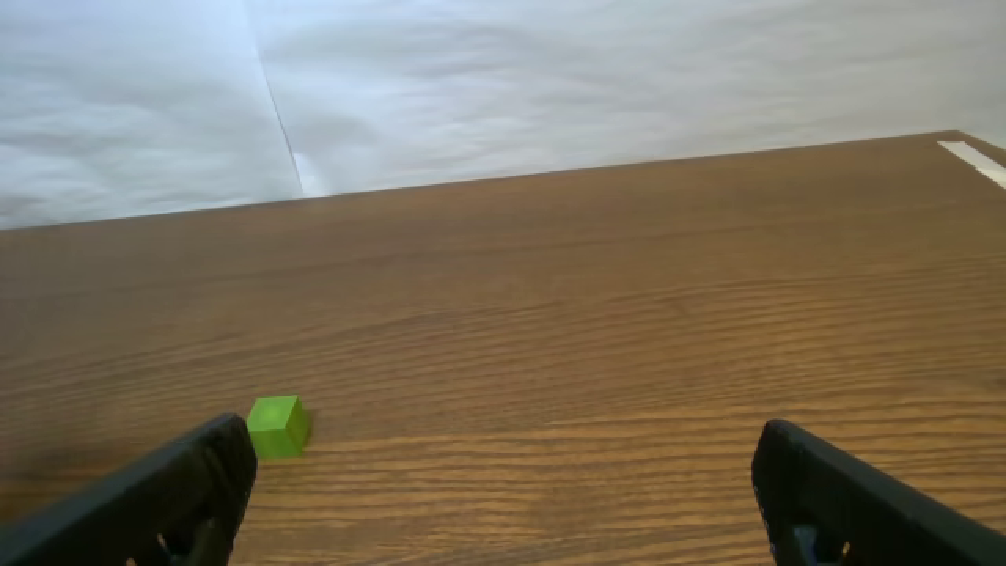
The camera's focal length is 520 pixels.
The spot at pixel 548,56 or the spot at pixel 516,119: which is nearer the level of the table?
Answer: The spot at pixel 516,119 is lower.
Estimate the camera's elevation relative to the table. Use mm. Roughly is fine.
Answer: The camera is at 250 mm.
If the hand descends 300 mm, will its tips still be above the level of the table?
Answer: no
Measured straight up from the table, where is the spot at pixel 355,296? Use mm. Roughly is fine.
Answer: It's 0 mm up.
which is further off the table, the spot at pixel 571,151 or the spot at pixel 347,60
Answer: The spot at pixel 347,60 is higher.
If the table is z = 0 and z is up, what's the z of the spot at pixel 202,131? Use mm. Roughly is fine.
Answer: Its height is 89 mm.
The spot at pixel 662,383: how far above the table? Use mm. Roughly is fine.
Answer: It's 0 mm up.
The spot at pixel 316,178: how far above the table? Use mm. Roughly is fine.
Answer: It's 19 mm up.
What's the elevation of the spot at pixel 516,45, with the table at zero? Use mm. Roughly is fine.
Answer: It's 143 mm up.
